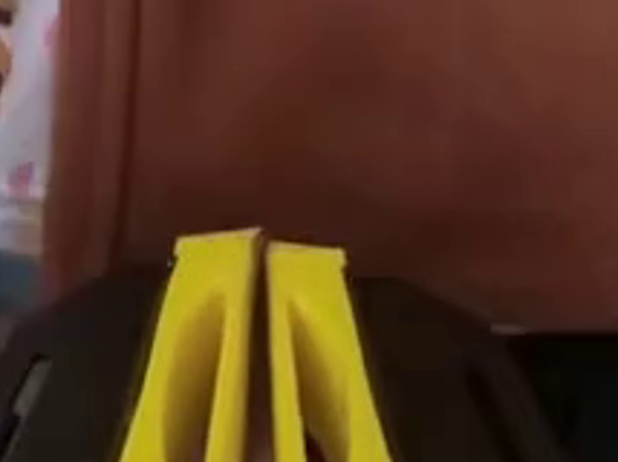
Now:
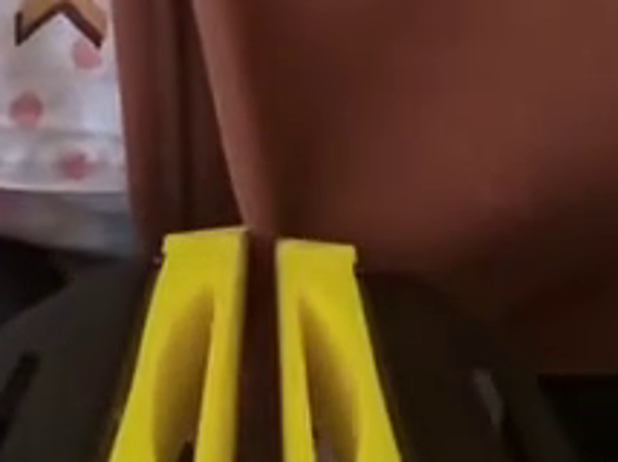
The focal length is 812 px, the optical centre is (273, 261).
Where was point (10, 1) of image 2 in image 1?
out of view
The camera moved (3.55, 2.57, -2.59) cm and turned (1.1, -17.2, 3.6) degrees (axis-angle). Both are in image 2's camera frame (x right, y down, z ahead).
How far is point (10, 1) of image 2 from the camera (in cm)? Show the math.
Same point in image 1: out of view, so can't triangulate
Estimated depth ≈ 20.2 cm
